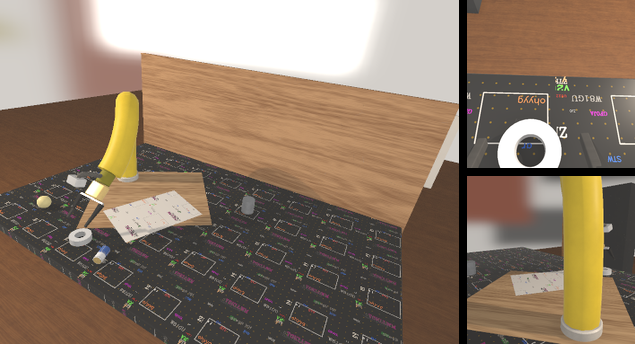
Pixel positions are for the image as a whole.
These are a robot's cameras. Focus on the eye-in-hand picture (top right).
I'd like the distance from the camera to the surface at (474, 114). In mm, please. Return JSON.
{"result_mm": 184}
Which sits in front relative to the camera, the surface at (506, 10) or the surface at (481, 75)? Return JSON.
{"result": "surface at (481, 75)"}
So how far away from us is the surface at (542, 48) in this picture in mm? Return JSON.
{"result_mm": 1224}
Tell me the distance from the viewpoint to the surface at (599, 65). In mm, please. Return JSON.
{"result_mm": 1193}
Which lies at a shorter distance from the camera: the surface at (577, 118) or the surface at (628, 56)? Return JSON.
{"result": "surface at (577, 118)"}
